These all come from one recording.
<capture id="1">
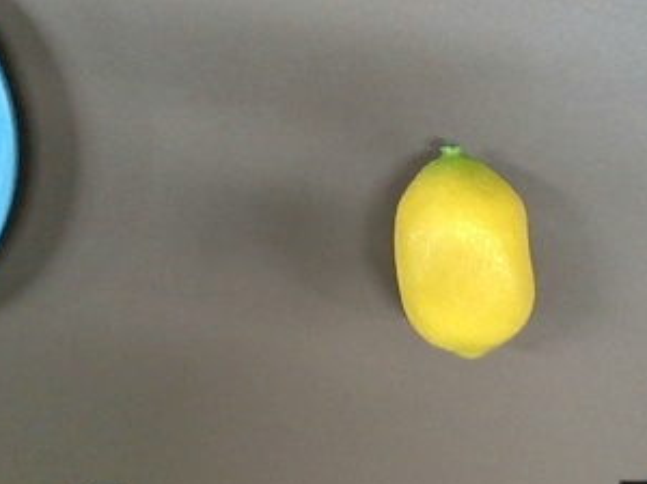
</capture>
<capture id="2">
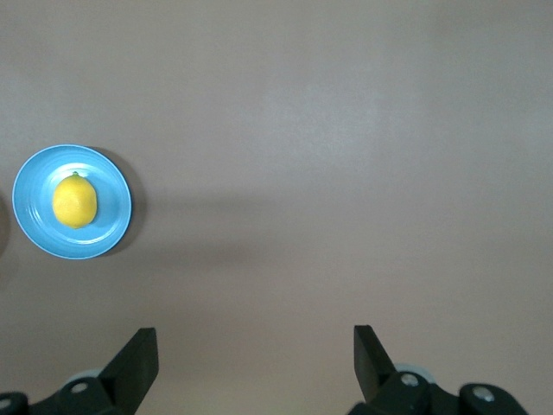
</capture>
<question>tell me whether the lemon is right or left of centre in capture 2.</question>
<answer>left</answer>
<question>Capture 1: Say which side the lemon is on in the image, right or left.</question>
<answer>right</answer>
